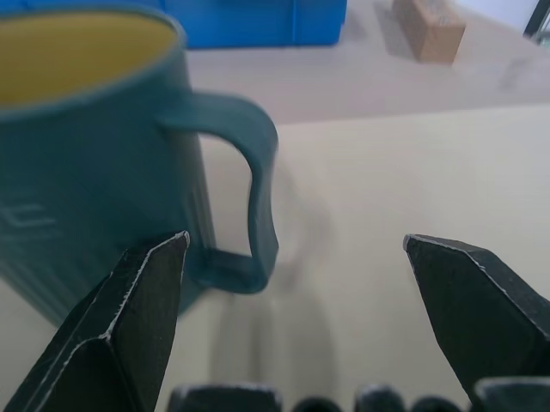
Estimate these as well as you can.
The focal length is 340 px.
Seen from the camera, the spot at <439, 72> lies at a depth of 31.7 cm.
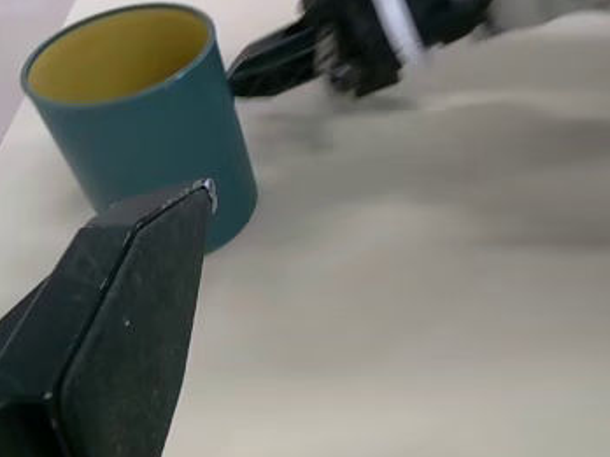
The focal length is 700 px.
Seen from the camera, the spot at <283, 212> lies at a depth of 35.5 cm.
